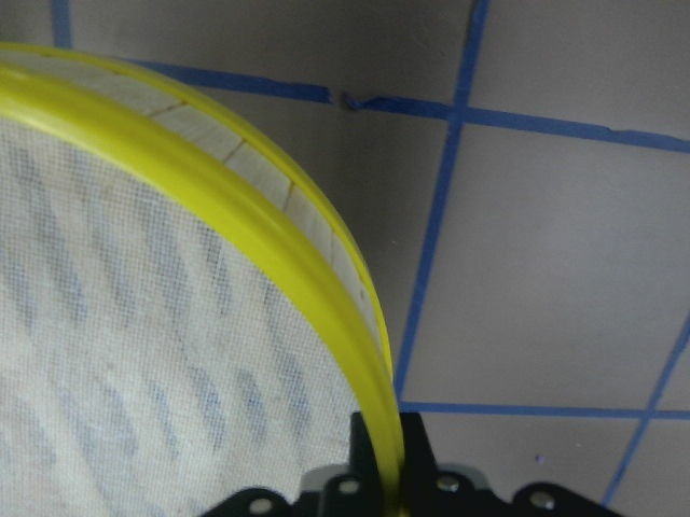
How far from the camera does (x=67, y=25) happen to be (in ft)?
0.915

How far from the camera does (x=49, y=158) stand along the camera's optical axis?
128 millimetres

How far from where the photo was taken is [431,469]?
0.396 ft

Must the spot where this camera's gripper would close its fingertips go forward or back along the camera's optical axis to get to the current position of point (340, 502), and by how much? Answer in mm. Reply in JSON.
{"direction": "back", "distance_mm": 52}

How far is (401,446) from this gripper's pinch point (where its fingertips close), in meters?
0.033

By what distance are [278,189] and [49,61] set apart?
5.8 centimetres

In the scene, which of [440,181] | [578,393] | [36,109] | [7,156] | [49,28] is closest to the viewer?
[36,109]

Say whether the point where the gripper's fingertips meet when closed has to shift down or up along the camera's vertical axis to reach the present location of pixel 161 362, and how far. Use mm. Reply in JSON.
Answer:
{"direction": "up", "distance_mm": 27}

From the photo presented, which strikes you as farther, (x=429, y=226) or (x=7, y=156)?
(x=429, y=226)

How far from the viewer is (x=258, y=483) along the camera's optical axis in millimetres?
171

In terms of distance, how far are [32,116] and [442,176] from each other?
0.276 m

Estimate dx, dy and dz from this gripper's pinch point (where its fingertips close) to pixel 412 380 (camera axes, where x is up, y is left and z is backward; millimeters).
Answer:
(-43, -39, -250)

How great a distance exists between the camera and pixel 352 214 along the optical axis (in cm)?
34.4

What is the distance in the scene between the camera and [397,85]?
0.313 m

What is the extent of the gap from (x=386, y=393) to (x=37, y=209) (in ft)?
0.345

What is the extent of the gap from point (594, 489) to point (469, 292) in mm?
278

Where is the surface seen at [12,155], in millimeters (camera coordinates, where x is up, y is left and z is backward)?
(26, 88, -128)

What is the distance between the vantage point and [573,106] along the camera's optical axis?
33.0cm

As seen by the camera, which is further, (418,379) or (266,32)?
(418,379)

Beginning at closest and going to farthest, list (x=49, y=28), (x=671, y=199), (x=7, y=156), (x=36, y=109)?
(x=36, y=109) → (x=7, y=156) → (x=49, y=28) → (x=671, y=199)

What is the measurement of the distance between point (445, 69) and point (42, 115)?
0.864 ft

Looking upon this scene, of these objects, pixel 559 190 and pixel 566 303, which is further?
pixel 566 303

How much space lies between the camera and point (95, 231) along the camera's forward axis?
0.451 feet

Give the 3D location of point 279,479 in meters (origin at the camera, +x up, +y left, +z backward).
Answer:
(-0.077, 0.025, -0.170)

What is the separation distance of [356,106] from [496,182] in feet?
0.366

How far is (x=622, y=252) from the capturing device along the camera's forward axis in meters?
0.380

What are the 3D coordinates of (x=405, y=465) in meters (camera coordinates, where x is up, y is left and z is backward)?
(-0.054, -0.014, -0.127)
